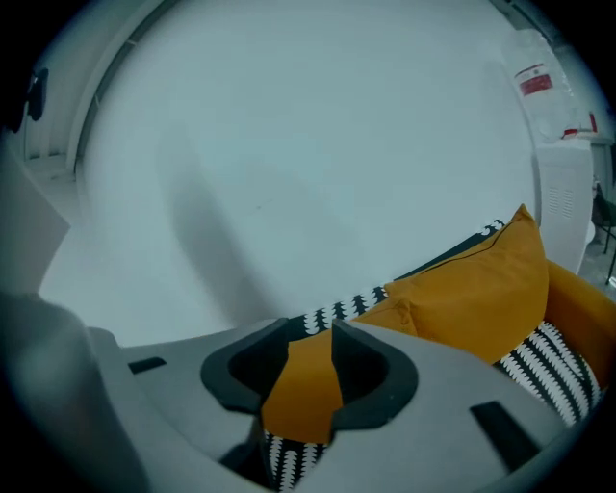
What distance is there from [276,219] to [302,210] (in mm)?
74

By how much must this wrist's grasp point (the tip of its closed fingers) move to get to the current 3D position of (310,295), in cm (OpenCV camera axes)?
(1.1, 10.1, 34.2)

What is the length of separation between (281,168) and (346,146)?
0.169 meters

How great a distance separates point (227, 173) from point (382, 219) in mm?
438

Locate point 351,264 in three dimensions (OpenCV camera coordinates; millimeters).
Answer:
(122, 51, 404)

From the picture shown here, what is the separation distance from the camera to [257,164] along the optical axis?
1.095ft

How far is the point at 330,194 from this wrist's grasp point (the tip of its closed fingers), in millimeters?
307

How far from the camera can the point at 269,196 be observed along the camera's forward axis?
361 millimetres

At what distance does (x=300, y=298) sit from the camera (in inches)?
17.93

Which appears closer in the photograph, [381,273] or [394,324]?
[394,324]

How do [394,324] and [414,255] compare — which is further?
[414,255]

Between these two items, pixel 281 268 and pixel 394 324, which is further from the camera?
pixel 281 268

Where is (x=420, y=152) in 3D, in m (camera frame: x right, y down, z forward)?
(0.290, -0.246, 0.285)

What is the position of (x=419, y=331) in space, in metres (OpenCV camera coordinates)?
(0.232, 0.180, 0.237)

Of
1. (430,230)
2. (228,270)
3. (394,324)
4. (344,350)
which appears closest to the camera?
(344,350)

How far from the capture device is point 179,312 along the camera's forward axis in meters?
0.545

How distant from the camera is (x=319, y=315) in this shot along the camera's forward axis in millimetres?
449

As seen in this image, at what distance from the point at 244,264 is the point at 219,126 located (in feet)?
1.372

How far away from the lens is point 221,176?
34.9 cm

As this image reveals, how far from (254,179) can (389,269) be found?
0.457m

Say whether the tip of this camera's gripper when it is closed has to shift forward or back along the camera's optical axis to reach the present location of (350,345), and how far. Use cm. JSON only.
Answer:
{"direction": "back", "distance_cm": 2.9}

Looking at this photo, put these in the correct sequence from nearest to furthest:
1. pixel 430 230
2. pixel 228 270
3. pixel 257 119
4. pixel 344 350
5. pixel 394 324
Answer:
1. pixel 344 350
2. pixel 394 324
3. pixel 257 119
4. pixel 430 230
5. pixel 228 270

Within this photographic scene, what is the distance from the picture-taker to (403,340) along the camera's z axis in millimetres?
64

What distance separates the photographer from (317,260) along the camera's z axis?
16.08 inches

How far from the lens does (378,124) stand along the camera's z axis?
276 millimetres

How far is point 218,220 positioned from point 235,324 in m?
0.422

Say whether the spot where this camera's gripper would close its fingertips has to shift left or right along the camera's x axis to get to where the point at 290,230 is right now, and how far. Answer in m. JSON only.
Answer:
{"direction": "left", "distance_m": 0.044}
